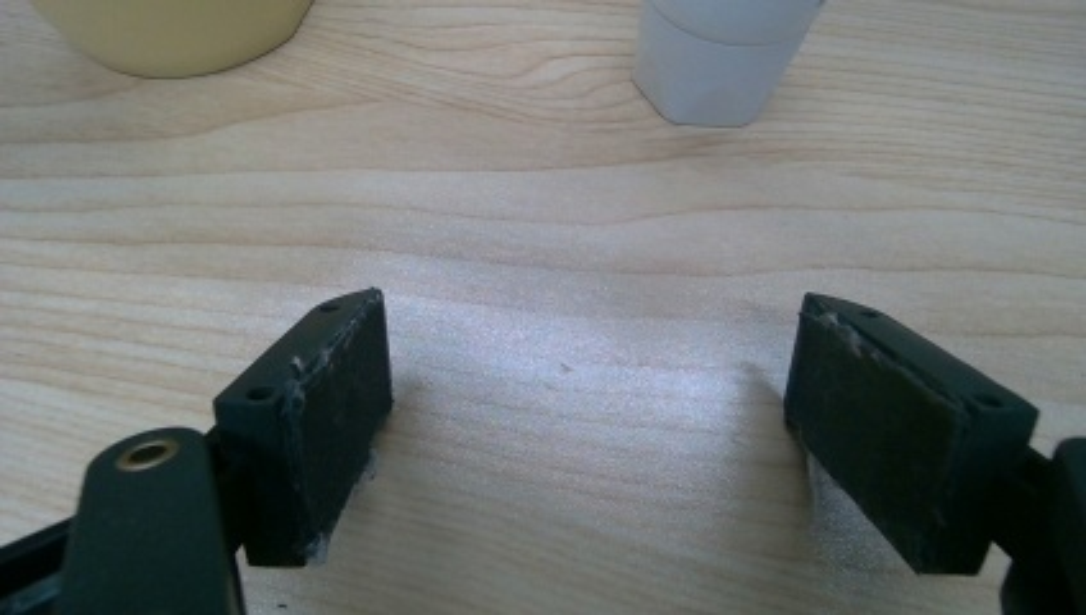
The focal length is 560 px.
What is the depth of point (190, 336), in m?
0.110
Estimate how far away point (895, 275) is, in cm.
11.7
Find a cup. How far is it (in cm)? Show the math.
Location: (718, 44)
Opposite edges: (636, 62), (787, 62)
Apparent span = 787 − 636 = 151 px
Physical span ≈ 3.3 cm
Depth = focal length × physical span ÷ apparent span = 560 × 3.3 ÷ 151 = 12.2 cm
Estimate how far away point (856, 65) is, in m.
0.146
